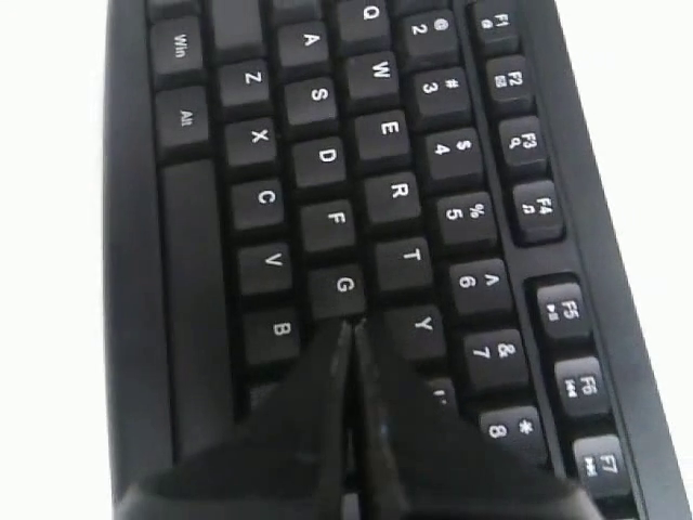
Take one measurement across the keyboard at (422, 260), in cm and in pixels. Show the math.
Real size ≈ 14.3 cm
Endpoints: (105, 260), (620, 260)
Apparent size = 620 − 105 = 515 px
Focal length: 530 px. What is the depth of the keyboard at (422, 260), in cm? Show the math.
Distance from the camera = focal length × real size / apparent size = 530 × 14.3 / 515 = 14.7 cm
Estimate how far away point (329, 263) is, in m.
0.146
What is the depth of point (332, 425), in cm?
7.3
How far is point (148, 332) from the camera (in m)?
0.149
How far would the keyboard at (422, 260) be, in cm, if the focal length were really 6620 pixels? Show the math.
Distance from the camera = focal length × real size / apparent size = 6620 × 14.3 / 515 = 183.8 cm
